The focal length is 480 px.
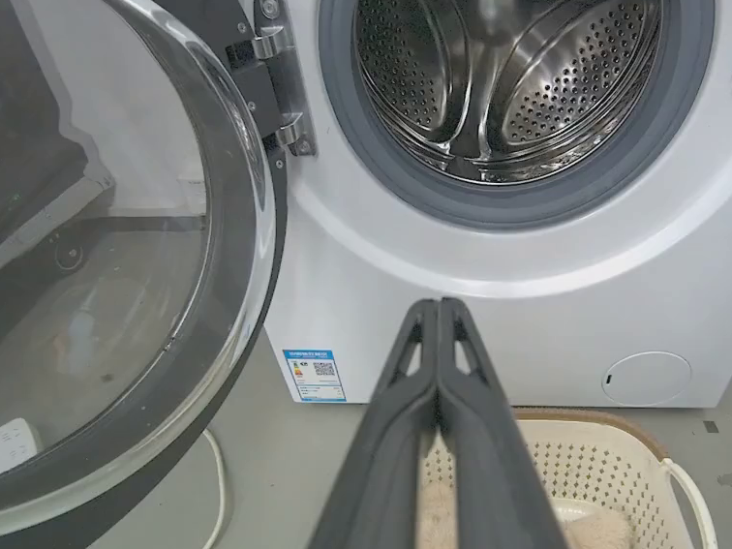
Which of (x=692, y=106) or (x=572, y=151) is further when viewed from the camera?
(x=572, y=151)

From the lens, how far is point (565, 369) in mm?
585

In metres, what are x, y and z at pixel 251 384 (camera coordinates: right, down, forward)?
(-0.187, 0.182, 0.815)

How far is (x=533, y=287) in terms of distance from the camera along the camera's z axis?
1.723 feet

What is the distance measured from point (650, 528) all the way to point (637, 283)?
260mm

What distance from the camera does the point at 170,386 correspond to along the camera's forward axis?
34.9cm

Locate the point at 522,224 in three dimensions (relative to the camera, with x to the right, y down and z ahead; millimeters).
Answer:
(167, -55, 495)

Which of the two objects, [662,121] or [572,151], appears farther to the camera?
[572,151]

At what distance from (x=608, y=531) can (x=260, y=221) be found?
0.460m

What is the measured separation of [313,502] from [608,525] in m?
0.366

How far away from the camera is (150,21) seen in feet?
0.848

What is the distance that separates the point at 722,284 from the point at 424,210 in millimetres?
342

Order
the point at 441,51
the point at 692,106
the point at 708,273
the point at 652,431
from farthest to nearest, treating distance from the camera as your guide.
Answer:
the point at 441,51, the point at 652,431, the point at 708,273, the point at 692,106

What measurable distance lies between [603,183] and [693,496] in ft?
1.003

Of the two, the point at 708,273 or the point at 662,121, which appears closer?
the point at 662,121

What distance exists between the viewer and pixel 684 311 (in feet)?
1.618

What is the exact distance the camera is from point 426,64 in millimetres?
759

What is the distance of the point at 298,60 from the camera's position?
0.447 metres

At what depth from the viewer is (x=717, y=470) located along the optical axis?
543 millimetres

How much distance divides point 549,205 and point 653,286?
0.153 metres

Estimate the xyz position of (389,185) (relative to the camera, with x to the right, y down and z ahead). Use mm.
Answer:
(24, -94, 505)

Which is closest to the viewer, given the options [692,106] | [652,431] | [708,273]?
[692,106]

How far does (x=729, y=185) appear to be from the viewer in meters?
0.405
